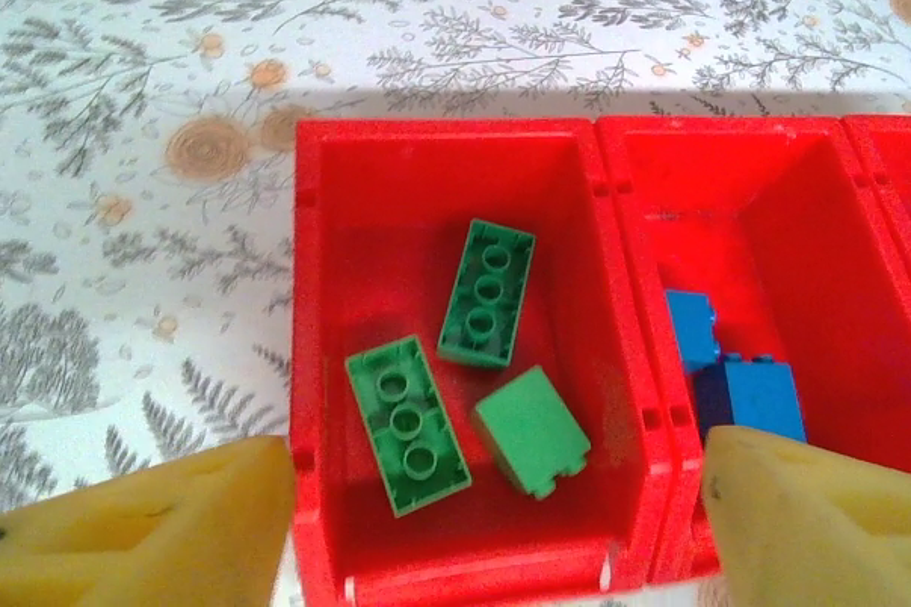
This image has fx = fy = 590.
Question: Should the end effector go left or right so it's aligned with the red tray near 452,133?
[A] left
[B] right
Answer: [A] left

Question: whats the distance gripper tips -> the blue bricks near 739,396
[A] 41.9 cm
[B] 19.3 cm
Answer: [B] 19.3 cm

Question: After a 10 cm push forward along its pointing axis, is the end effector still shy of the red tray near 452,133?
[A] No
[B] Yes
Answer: [B] Yes

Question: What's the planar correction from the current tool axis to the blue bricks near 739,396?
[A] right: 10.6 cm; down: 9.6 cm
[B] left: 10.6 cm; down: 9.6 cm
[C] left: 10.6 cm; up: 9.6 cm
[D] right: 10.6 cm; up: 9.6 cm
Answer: [A] right: 10.6 cm; down: 9.6 cm

